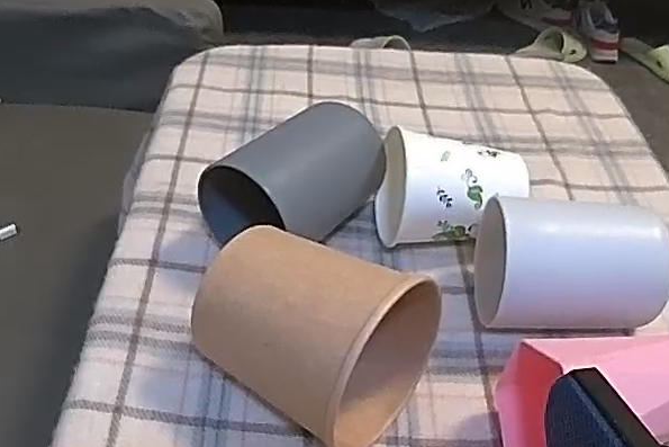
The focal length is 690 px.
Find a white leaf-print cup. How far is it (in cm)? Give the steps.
Pixel: (450, 185)
Endpoints: (442, 242), (462, 142)
Apparent span = √((462 - 442)² + (242 - 142)²) = 102 px
Physical span ≈ 5.8 cm
Distance = focal length × physical span / apparent span = 690 × 5.8 / 102 = 39.2 cm
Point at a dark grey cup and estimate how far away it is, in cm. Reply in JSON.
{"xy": [292, 173], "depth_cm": 37.5}
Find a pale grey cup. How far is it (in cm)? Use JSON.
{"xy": [573, 264], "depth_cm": 31.9}
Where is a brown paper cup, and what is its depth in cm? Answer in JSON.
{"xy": [315, 354], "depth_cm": 26.5}
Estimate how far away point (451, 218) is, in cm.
38.4
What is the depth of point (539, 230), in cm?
32.5
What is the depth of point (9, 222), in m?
0.736
